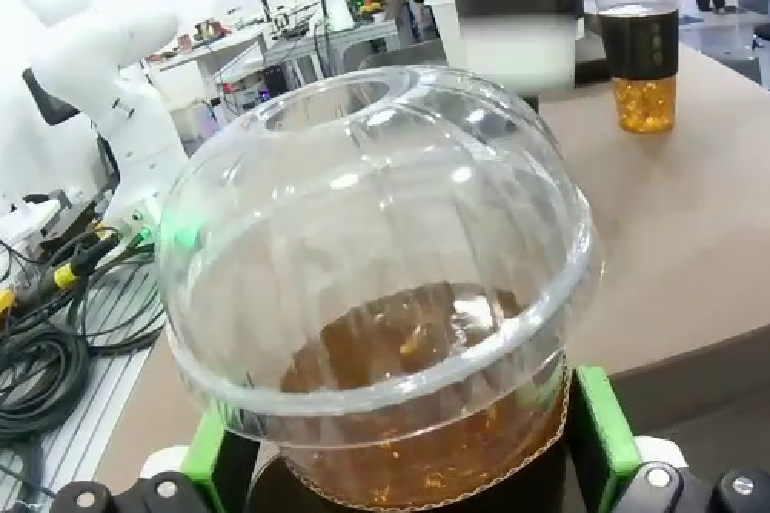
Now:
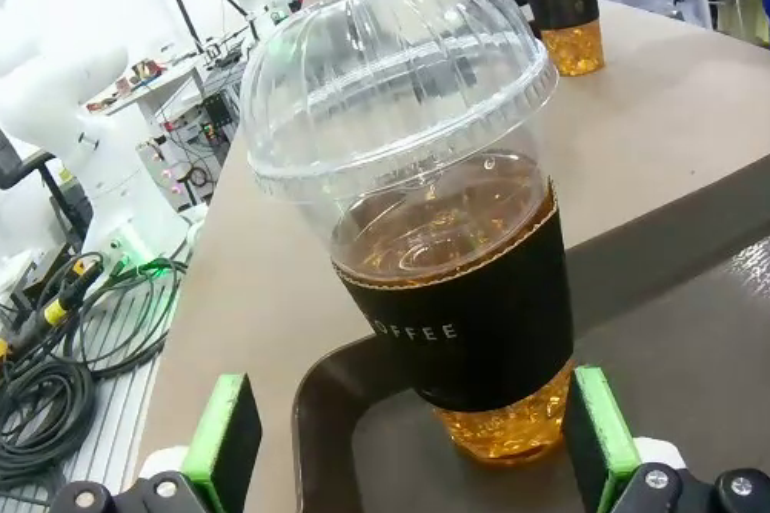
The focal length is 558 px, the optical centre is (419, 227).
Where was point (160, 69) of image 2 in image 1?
[224, 31]
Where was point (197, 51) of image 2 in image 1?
[265, 18]
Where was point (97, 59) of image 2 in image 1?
[143, 22]
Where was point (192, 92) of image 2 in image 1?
[256, 58]
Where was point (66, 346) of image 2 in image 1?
[71, 312]
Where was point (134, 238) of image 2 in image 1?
[157, 213]
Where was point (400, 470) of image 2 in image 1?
out of view
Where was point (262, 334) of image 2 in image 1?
hidden
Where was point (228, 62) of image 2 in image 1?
[294, 34]
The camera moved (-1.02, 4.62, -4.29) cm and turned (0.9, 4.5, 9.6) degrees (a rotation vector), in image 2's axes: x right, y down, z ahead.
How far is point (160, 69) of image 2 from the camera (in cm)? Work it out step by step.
In image 1: (224, 31)
Lens distortion: too large to triangulate
Estimated depth ≈ 225.8 cm
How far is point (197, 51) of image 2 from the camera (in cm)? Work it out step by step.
In image 1: (265, 18)
Lens distortion: too large to triangulate
Estimated depth ≈ 251.4 cm
